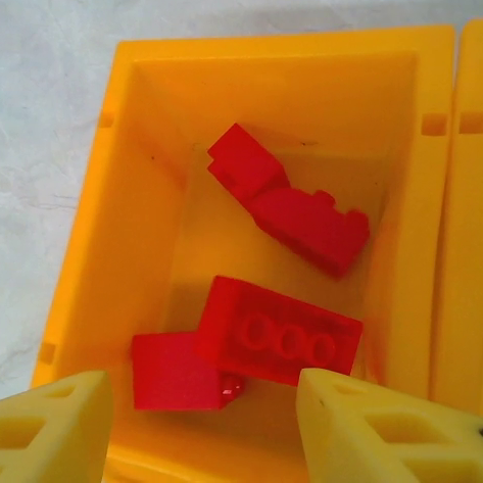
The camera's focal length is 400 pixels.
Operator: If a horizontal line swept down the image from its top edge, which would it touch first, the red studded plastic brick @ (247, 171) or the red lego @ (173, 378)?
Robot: the red studded plastic brick
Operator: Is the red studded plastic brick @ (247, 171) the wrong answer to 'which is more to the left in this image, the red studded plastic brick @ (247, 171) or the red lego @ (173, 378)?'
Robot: yes
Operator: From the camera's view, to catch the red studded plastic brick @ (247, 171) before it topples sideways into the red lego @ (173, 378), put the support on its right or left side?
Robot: left
